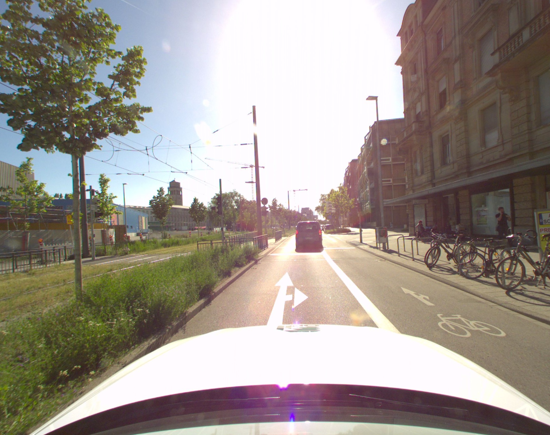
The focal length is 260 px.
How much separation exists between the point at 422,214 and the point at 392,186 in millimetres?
29217

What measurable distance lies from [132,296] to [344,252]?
37.7ft

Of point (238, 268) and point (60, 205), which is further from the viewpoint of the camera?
point (60, 205)

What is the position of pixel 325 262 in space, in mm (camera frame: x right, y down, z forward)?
(2143, 1866, 10761)

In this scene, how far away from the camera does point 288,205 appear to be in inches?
2467

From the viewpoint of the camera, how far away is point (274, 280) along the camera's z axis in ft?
24.0

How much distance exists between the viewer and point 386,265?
29.9ft

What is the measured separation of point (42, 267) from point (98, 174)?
21.6 meters

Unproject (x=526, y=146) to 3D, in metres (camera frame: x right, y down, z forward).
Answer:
(11.63, -3.23, 11.29)

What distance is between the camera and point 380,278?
23.2 ft

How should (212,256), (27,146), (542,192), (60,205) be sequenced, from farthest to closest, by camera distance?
(60,205), (542,192), (212,256), (27,146)

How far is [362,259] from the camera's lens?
10.9m

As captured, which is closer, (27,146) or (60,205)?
(27,146)

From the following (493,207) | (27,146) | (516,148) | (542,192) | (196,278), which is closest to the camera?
(27,146)

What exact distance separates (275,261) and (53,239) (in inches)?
1157

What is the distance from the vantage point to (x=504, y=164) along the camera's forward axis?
12805 millimetres

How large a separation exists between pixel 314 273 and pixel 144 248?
18092 mm

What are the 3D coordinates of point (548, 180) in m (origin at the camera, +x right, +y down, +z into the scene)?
(12.18, -1.62, 10.74)

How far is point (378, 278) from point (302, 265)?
133 inches

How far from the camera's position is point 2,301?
6991 millimetres

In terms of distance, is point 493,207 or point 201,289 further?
point 493,207

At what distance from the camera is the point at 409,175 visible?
23.1 m

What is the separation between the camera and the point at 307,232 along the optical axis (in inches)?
661
